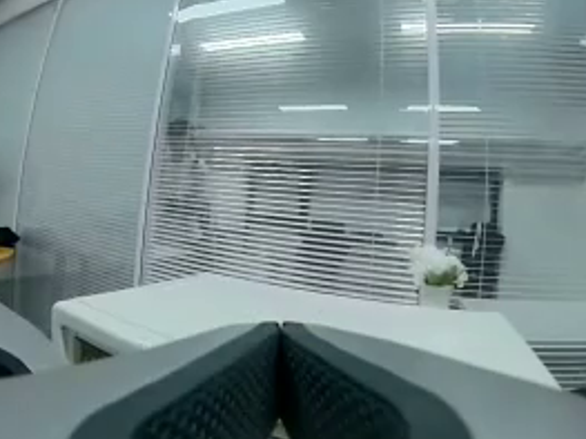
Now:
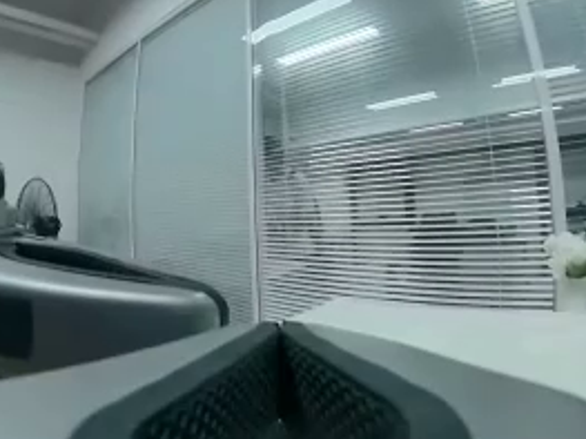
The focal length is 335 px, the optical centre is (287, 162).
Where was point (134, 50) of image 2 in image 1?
[56, 2]
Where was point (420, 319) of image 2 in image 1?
[281, 301]
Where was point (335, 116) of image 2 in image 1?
[244, 109]
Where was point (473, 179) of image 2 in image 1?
[363, 195]
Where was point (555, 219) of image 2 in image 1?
[426, 238]
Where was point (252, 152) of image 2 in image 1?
[155, 131]
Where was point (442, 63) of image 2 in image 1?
[354, 79]
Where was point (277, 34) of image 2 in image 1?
[203, 18]
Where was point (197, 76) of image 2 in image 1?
[115, 44]
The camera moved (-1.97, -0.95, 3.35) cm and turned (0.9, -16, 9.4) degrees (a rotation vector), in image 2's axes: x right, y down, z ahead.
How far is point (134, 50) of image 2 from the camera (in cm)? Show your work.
Same point in image 1: (56, 2)
Lens distortion: too large to triangulate
Depth ~ 228.5 cm
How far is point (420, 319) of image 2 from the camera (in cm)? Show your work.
Same point in image 1: (281, 301)
Lens distortion: too large to triangulate
Depth ~ 34.6 cm
